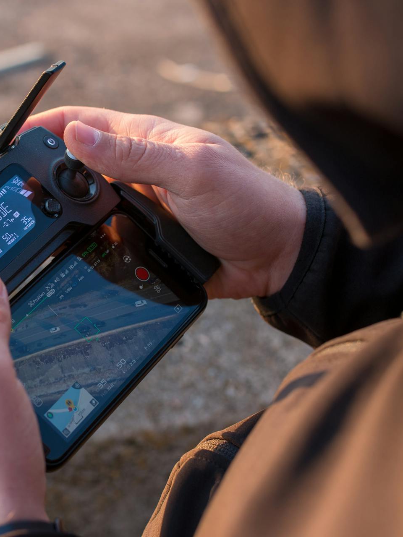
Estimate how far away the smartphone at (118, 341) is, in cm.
61.2
